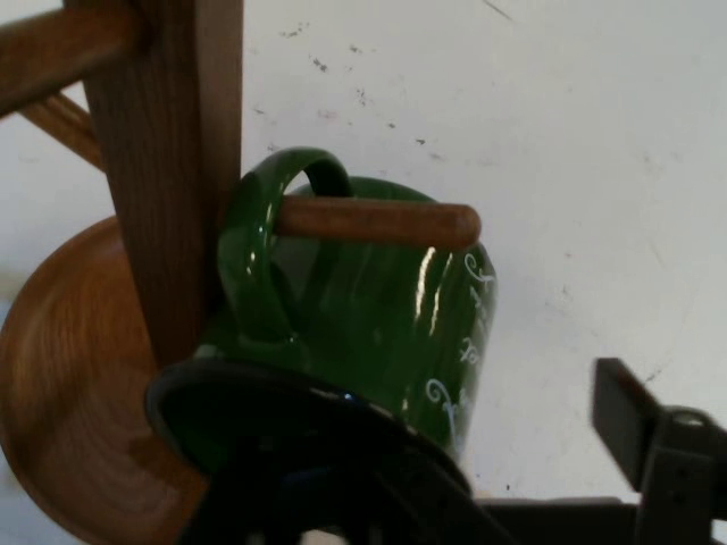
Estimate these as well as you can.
<question>Need to know the nearer one: the spot at (609,228) or the spot at (387,345). Use a full sentence.</question>
<answer>Of the spot at (609,228) and the spot at (387,345), the camera is closer to the spot at (387,345).</answer>
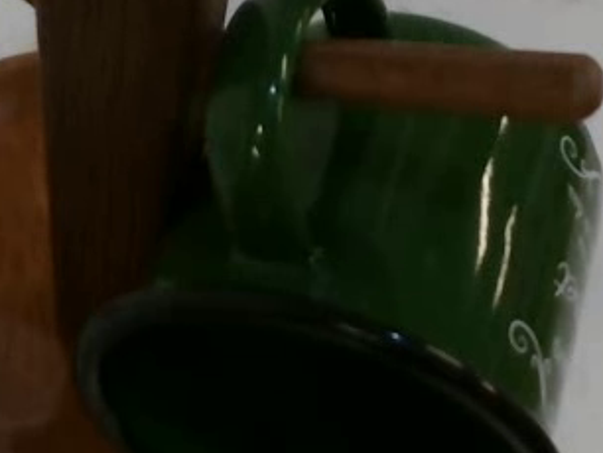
<question>Need to know the nearer one: the spot at (310,213) or the spot at (12,268). Use a full sentence.</question>
<answer>Of the spot at (310,213) and the spot at (12,268), the camera is closer to the spot at (310,213).</answer>
